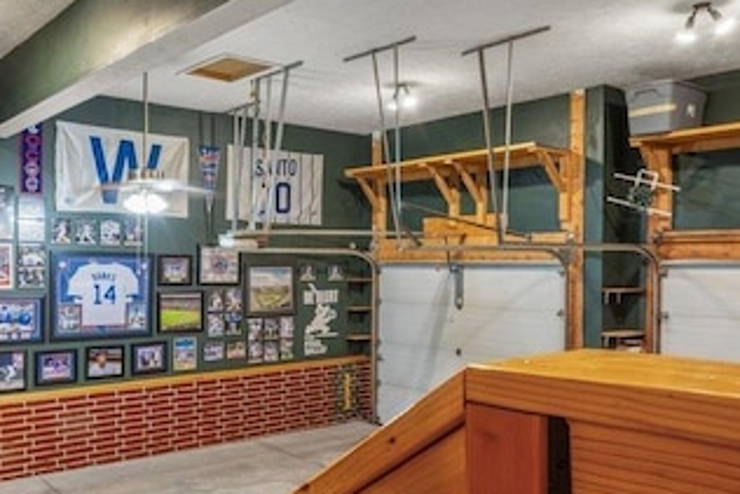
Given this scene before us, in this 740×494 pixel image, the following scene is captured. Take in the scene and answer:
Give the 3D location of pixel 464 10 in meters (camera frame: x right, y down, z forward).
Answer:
(0.51, -1.28, 4.28)

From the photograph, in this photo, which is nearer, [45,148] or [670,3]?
[670,3]

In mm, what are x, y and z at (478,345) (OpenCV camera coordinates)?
(1001, 933, 6962)

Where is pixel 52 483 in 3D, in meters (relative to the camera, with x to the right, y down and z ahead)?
(-2.51, 1.86, 5.53)

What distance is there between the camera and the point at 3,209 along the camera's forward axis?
5.66m

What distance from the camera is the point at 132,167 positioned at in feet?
21.1

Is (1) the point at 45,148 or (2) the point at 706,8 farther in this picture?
(1) the point at 45,148

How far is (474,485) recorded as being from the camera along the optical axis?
66cm

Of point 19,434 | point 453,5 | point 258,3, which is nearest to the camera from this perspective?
point 258,3

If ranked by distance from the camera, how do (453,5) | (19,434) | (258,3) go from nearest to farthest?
(258,3)
(453,5)
(19,434)

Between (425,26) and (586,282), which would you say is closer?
(425,26)

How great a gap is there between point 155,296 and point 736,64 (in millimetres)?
4896

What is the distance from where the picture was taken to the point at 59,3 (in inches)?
161

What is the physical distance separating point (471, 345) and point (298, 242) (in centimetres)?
205

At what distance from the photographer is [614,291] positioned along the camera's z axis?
6.13 metres

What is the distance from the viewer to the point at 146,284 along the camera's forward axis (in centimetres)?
646

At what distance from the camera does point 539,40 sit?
16.0 ft

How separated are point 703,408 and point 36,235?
6.06 meters

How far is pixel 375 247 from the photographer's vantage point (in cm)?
817

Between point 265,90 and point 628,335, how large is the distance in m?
3.56

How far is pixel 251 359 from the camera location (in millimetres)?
7217

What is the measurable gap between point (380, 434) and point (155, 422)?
20.2ft

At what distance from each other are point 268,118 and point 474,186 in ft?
6.62
